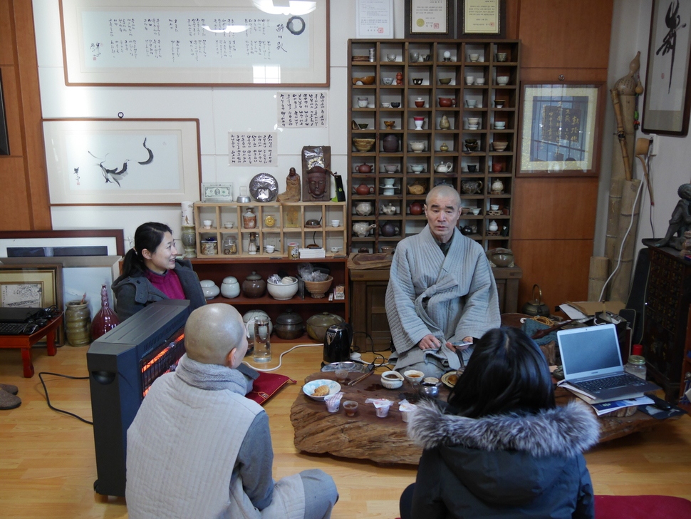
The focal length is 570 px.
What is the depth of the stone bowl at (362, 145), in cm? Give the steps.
Edge pixels: (352, 140), (375, 141)
Real size ≈ 17.3 cm
Size in the image = √((375 − 352)² + (141 − 140)²) = 23 px
Depth = focal length × real size ÷ size in the image = 570 × 17.3 ÷ 23 = 428.7 cm
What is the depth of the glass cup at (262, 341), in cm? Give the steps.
Edge pixels: (262, 315), (262, 362)
Real size ≈ 34.7 cm
Size in the image = 362 − 315 = 47 px
Depth = focal length × real size ÷ size in the image = 570 × 34.7 ÷ 47 = 420.8 cm
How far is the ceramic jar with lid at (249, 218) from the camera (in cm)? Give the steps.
Edge pixels: (248, 207), (250, 228)
Real size ≈ 16.6 cm
Size in the image = √((250 − 248)² + (228 − 207)²) = 21 px
Depth = focal length × real size ÷ size in the image = 570 × 16.6 ÷ 21 = 450.6 cm
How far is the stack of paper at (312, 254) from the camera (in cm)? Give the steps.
Edge pixels: (299, 253), (325, 253)
Real size ≈ 19.9 cm
Size in the image = 325 − 299 = 26 px
Depth = focal length × real size ÷ size in the image = 570 × 19.9 ÷ 26 = 436.3 cm
